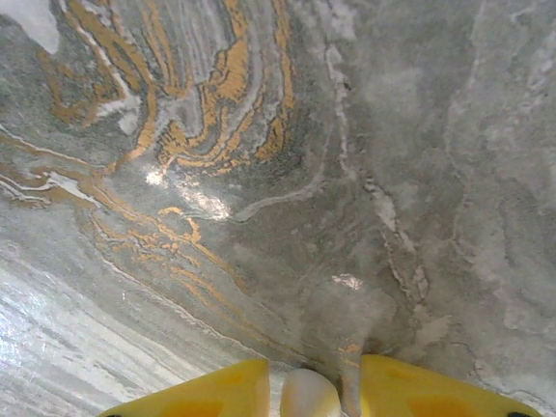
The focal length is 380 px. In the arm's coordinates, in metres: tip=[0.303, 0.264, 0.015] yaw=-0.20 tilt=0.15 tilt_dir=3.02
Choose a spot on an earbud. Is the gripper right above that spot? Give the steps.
Earbud: at (309, 410)
Going straight down, the gripper lands at: (314, 374)
Error right in the image ~ -0.001 m
Error up in the image ~ -0.002 m
Image right, in the arm's axes = (cos(yaw), sin(yaw)) = (cos(-0.20), sin(-0.20)) = (0.980, -0.199)
Image up, in the arm's axes = (-sin(yaw), cos(yaw)) = (0.199, 0.980)
Move = error right * image right + error up * image up = -0.001 * (0.980, -0.199) + (-0.002) * (0.199, 0.980) = (-0.001, -0.002) m
New position = tip + move = (0.303, 0.264) + (-0.001, -0.002) = (0.302, 0.262) m
Length of the move = sqrt((-0.001)**2 + (-0.002)**2) = 0.002 m
Lined up (within 0.02 m)? 0.002 < 0.02, so yes
